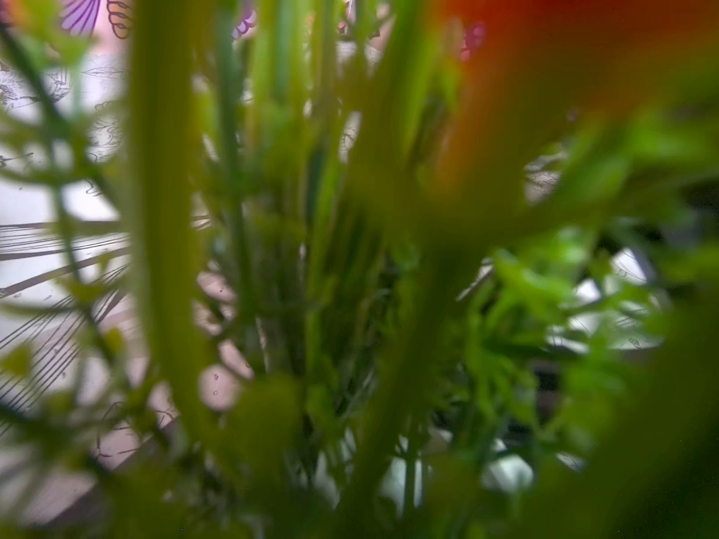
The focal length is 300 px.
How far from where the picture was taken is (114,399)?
0.125 m

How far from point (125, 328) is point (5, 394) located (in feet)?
0.146

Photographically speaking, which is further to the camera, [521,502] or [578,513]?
[521,502]

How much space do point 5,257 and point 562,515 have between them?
25.0cm

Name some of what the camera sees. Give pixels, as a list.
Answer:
- foliage (284,280)

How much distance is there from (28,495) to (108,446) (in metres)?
0.024

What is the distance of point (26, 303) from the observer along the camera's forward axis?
13.9 cm

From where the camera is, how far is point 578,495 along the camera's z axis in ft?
0.220

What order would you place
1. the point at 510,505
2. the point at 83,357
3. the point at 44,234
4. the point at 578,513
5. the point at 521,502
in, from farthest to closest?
the point at 44,234 > the point at 83,357 > the point at 510,505 > the point at 521,502 > the point at 578,513

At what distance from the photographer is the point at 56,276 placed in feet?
0.494

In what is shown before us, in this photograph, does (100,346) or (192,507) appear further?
(100,346)

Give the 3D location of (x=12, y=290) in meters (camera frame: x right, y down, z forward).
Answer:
(-0.171, 0.010, 0.141)

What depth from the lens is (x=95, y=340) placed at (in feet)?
0.450

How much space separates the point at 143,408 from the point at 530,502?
14.5 cm

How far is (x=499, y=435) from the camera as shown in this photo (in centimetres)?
11.2

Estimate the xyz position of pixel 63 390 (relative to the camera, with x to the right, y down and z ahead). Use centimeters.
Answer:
(-12.5, 4.8, 12.2)

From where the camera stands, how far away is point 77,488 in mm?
106

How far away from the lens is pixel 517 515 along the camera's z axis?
102 millimetres
